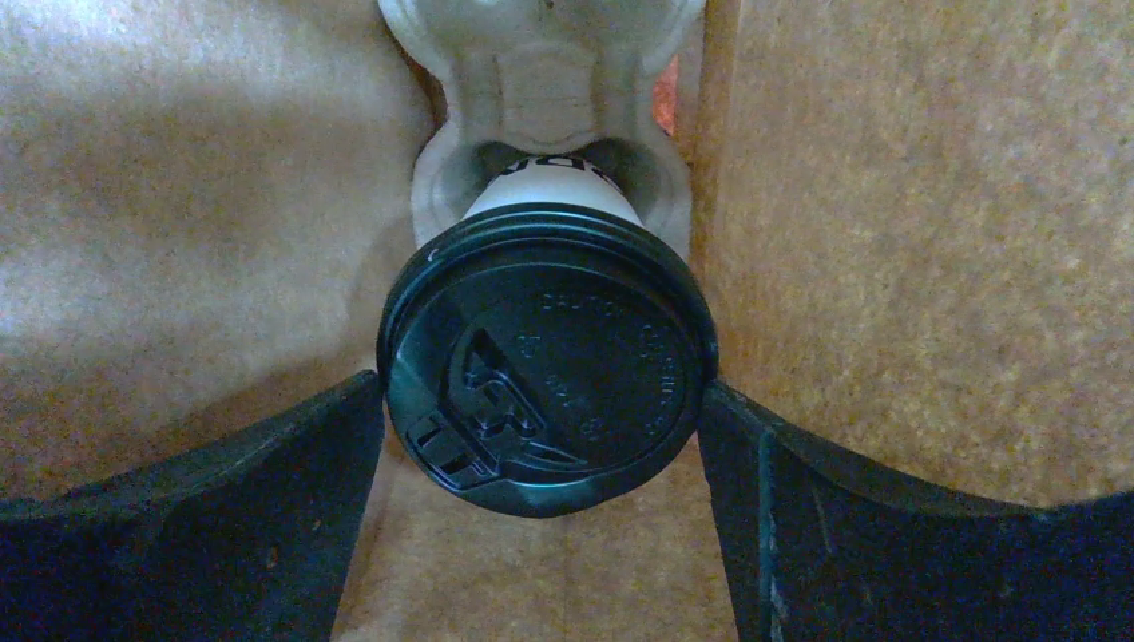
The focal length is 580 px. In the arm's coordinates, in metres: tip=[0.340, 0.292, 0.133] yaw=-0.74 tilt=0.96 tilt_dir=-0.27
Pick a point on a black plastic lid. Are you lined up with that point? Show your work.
Black plastic lid: at (548, 340)
Where the gripper would land, going straight down: (538, 387)
Offset right in the picture ≈ -0.004 m
Offset up in the picture ≈ 0.019 m
Picture right, in the arm's axes = (cos(yaw), sin(yaw)) = (cos(-0.74), sin(-0.74)) = (0.738, -0.674)
Picture up, in the arm's axes = (-sin(yaw), cos(yaw)) = (0.674, 0.738)
Move = offset right × picture right + offset up × picture up = -0.004 × (0.738, -0.674) + 0.019 × (0.674, 0.738) = (0.010, 0.017) m
New position = tip + move = (0.340, 0.292) + (0.010, 0.017) = (0.350, 0.309) m
Length of the move = √(0.010² + 0.017²) = 0.01972 m
Lined up (within 0.02 m)? 0.01972 < 0.02, so yes
